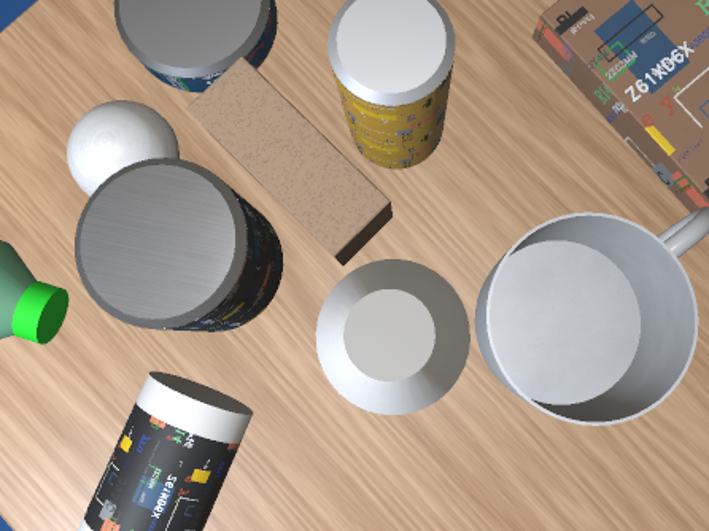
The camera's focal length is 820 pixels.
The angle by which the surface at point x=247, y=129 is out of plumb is 90°.
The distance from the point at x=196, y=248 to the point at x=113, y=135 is 101 millimeters.
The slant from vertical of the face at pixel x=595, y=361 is 90°.
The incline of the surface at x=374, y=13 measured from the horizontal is 0°.
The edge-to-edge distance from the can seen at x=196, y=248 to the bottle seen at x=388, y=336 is 40 millimeters.
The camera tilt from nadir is 7°.
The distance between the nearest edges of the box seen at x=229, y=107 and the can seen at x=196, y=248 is 11 millimeters.
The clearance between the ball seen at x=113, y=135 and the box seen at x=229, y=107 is 15 millimeters.
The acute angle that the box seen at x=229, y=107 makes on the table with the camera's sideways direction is 45°.
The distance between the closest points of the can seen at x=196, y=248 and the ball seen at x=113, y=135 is 7 millimeters.
